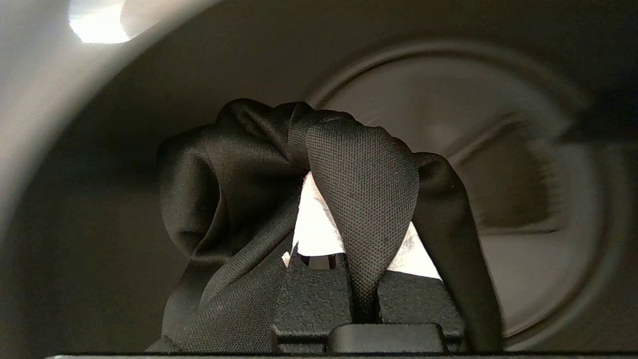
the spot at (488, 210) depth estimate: 57 cm
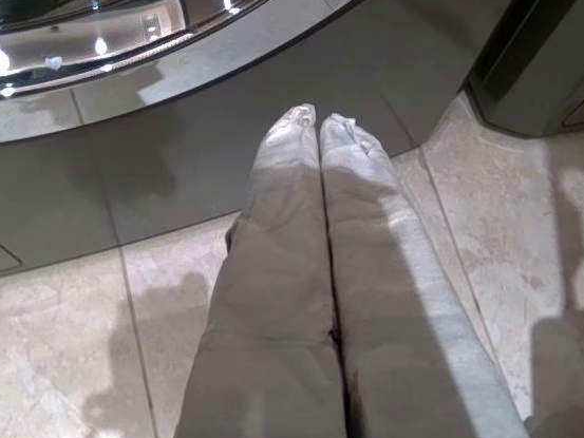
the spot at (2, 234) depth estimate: 55 cm
